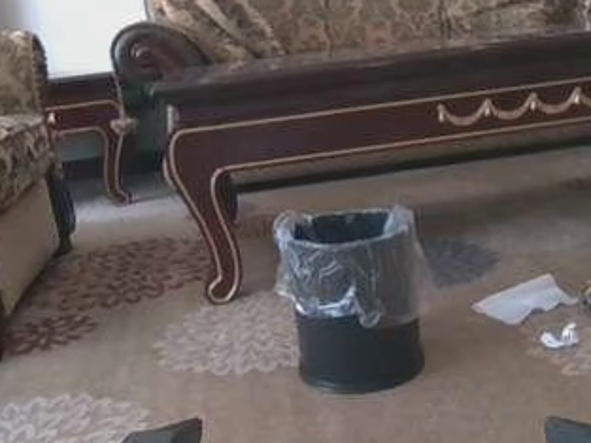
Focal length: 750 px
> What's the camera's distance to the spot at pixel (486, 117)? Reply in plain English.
Maybe 5.6 feet.
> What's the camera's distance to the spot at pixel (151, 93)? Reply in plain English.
Maybe 5.0 feet.
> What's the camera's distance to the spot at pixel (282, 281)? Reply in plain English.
Maybe 4.2 feet.
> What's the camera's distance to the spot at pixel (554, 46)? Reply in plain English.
Maybe 5.5 feet.
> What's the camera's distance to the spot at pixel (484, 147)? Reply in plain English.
Maybe 9.5 feet.
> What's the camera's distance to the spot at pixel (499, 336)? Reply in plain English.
Maybe 4.5 feet.
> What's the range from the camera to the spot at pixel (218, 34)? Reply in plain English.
Estimated at 9.5 feet.
